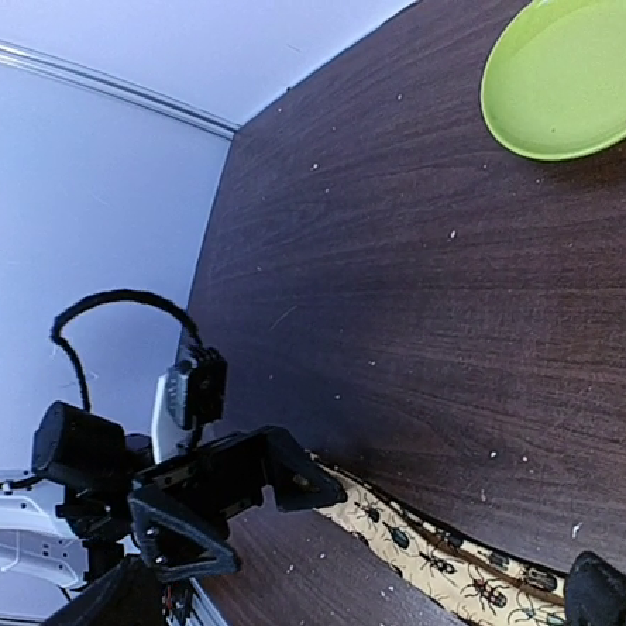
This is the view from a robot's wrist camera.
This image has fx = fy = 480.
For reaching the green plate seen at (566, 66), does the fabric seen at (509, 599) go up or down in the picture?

up

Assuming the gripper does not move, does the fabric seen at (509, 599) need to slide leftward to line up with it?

Yes.

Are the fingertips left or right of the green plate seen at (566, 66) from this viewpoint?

left

